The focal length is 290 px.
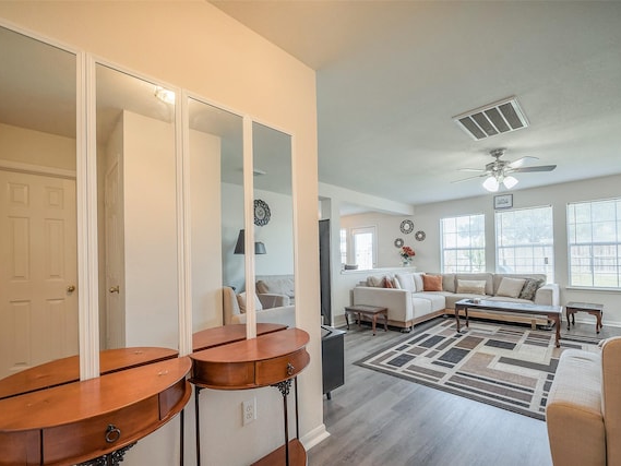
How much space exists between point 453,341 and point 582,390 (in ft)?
9.16

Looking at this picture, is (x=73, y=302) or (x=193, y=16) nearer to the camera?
(x=73, y=302)

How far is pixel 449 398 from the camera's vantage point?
2.55m

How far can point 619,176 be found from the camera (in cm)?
503

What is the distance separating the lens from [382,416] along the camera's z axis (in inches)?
90.1

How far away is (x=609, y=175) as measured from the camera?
5.06 metres

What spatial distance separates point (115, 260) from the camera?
1278 millimetres

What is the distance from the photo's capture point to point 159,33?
140cm

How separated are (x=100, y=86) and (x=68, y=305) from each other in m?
0.92

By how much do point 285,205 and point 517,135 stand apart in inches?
115

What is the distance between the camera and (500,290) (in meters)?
5.74

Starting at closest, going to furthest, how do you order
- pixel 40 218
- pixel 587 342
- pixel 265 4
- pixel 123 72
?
pixel 40 218 → pixel 123 72 → pixel 265 4 → pixel 587 342

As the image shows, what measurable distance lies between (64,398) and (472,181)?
579 centimetres

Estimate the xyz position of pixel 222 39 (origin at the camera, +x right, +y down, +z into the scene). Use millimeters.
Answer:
(-499, -1086, 1638)

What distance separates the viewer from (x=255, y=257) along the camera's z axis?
1.77 metres

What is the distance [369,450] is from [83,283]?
191cm

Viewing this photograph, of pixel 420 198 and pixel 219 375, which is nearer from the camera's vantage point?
pixel 219 375

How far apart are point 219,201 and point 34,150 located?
80 cm

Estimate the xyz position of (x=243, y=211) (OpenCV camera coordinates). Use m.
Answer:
(-0.40, -0.13, 1.74)

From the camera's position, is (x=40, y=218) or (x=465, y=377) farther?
(x=465, y=377)

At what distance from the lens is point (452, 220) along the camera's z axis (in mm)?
7029

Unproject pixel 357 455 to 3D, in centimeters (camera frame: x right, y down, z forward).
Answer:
(29, 139, 184)

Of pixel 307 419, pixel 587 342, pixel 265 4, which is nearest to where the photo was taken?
pixel 265 4
